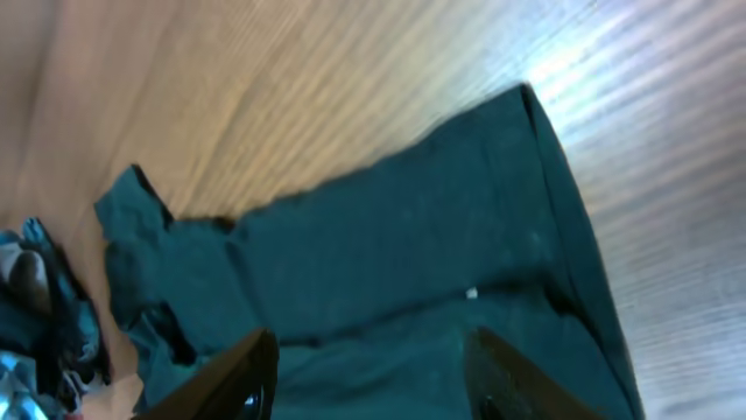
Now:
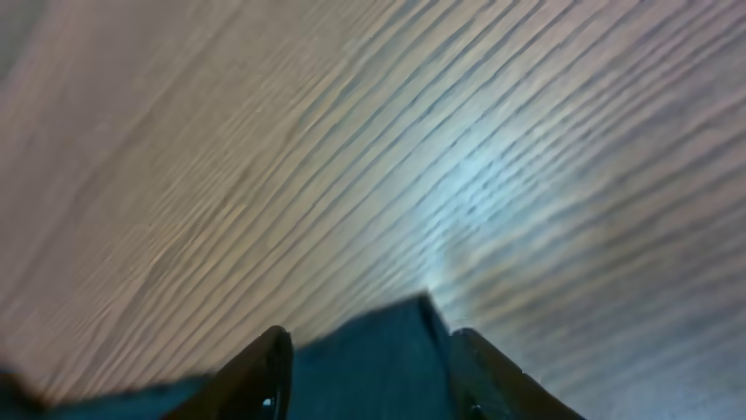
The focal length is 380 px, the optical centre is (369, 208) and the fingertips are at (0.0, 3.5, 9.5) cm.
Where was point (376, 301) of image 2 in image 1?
[473, 99]
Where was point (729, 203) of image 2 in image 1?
out of view
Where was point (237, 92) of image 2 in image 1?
out of view
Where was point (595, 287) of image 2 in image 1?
out of view
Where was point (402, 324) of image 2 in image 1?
[500, 117]
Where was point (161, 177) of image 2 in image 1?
out of view
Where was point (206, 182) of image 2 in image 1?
out of view
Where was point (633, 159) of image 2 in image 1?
out of view
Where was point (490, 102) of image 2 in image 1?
out of view
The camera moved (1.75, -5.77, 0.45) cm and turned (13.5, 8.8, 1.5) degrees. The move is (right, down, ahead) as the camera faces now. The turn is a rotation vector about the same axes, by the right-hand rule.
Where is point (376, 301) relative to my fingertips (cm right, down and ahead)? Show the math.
Same point in image 1: (473, 99)
Lens distortion: small
With the camera's turn undone = (473, 99) rotated by (-13.5, -8.8, -1.5) degrees = (408, 191)
Disparity in y = 191 − 301 = -110 px
Pixels from centre = 191 − 208 = -17 px
Depth = (focal length × move down − pixels from centre × move ahead) / disparity = (380 × (-5.77) − (-17) × 0.45) / (-110) = (-2192.6 − (-7.65)) / (-110) = -2184.95 / (-110) = 19.9 cm
Right of the camera = (x − centre x) × depth / focal length = (376 − 369) × 19.9 / 380 = 0.4 cm
Down from the camera = (y − centre y) × depth / focal length = (301 − 208) × 19.9 / 380 = 4.9 cm
Offset = (right, down, depth) − fingertips = (0.4, 4.9, 19.9) − (0.0, 3.5, 9.5) = (0.4, 1.4, 10.4) cm
Would the fingertips close on that exact spot? no
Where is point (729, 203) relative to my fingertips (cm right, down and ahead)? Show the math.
Same point in image 1: out of view, so can't triangulate
Depth by eye ≈ 14.3 cm
Right of the camera ≈ 13.7 cm
Down from the camera ≈ -0.2 cm
Offset = (right, down, depth) − fingertips = (13.7, -0.2, 14.3) − (0.0, 3.5, 9.5) = (13.7, -3.7, 4.8) cm
Would the fingertips close on that exact spot? no
